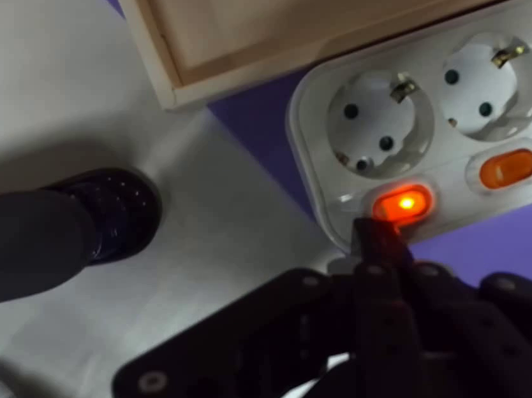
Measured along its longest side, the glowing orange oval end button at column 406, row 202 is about 23 mm.
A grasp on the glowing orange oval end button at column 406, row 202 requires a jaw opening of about 13 mm.
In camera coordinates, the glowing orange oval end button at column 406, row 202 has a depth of 171 mm.
